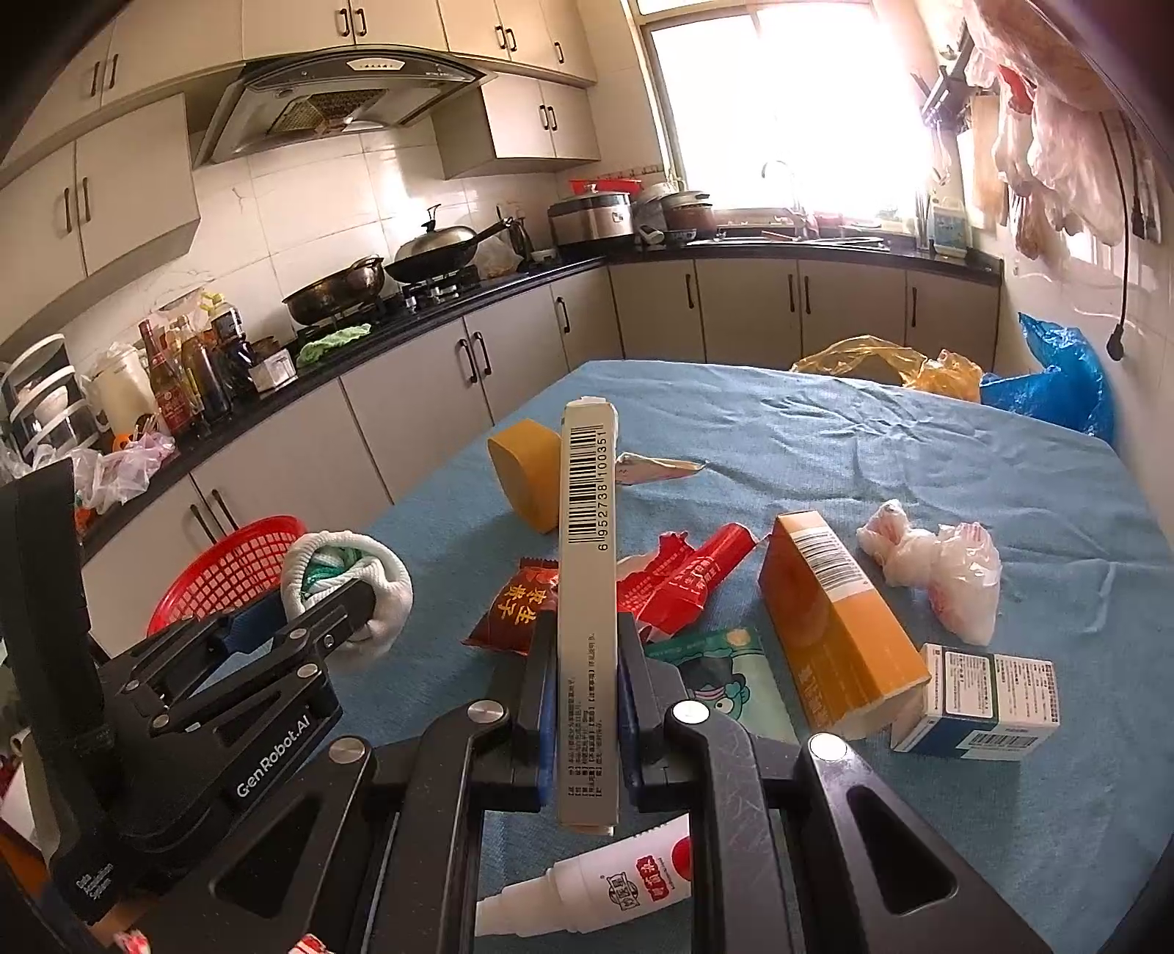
Which is farther away in this picture, the white tube located at (588, 881) or the orange carton located at (837, 624)? Reply in plain English.
=> It would be the orange carton.
Which is farther away in this picture, the flat white medicine box located at (588, 558) or the red wrapper located at (690, 573)? Reply in plain English.
=> It would be the red wrapper.
I'm curious how wide the flat white medicine box located at (588, 558) is. Reply in plain English.
=> Somewhere near 1.4 cm.
